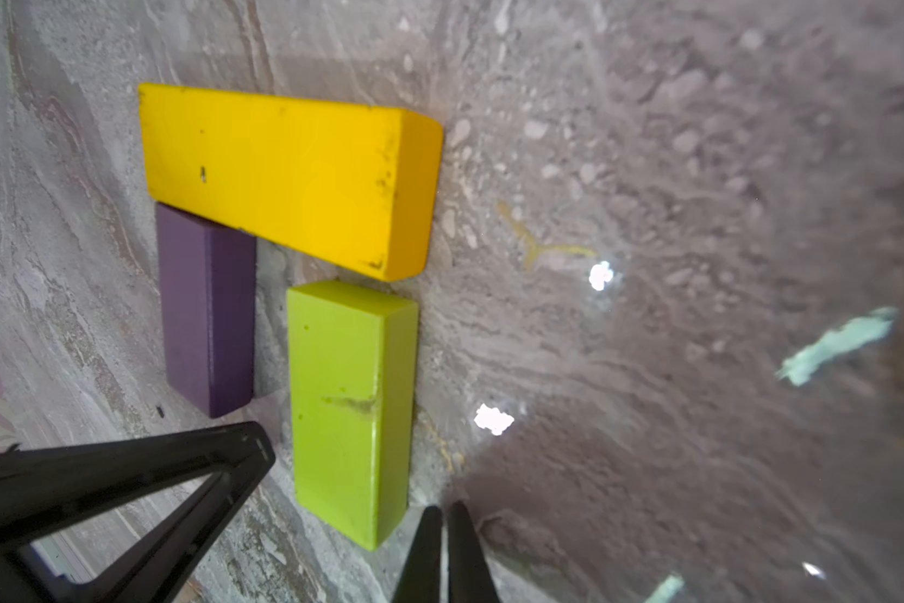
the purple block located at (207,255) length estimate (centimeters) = 6
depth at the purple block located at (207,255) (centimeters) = 10
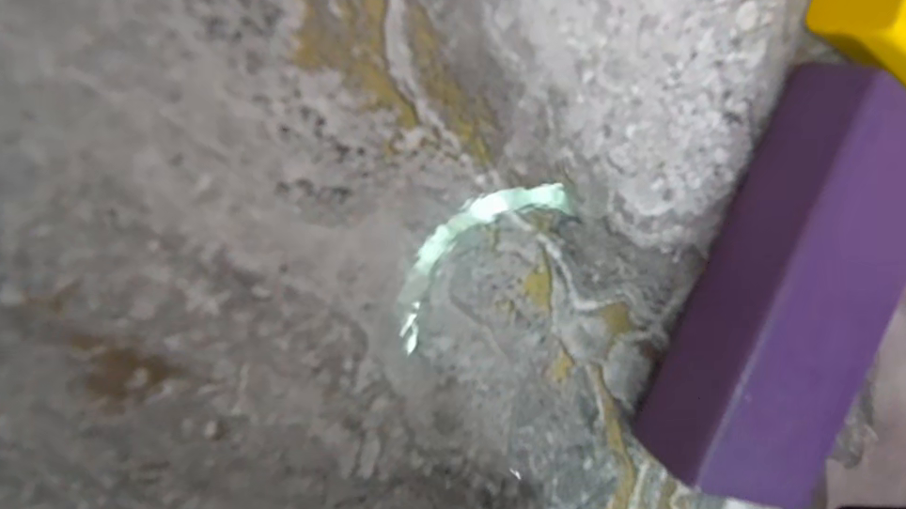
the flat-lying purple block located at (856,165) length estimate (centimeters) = 6
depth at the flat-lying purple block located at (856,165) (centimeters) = 9
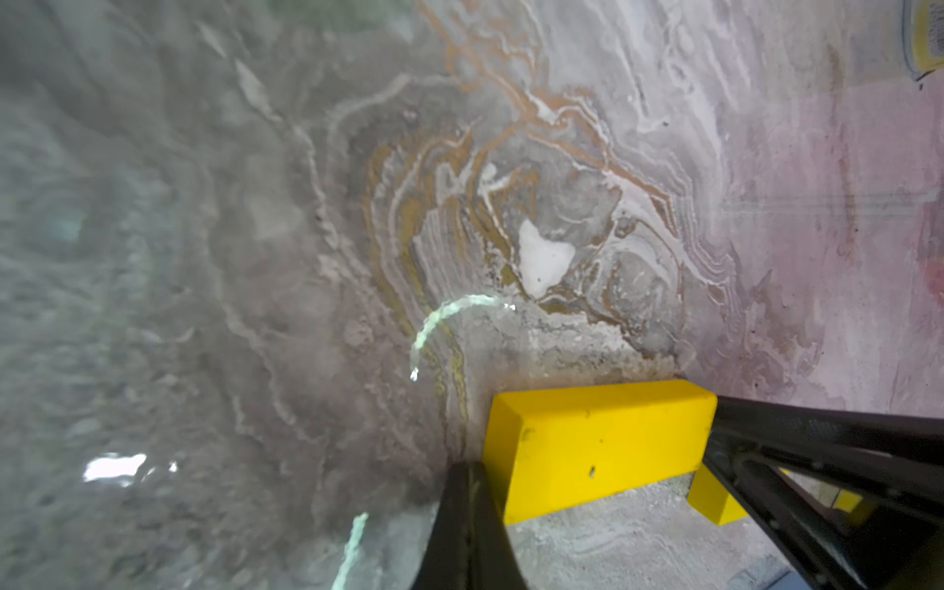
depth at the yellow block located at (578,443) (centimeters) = 9
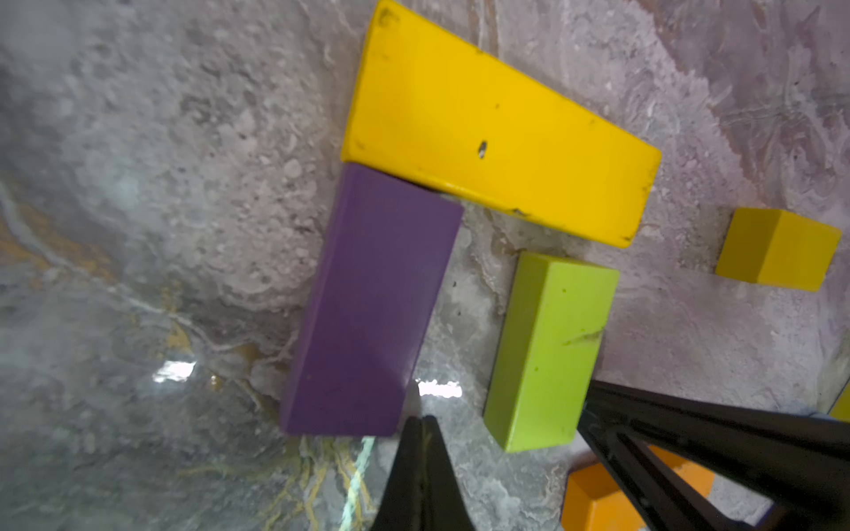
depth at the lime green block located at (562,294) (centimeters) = 9
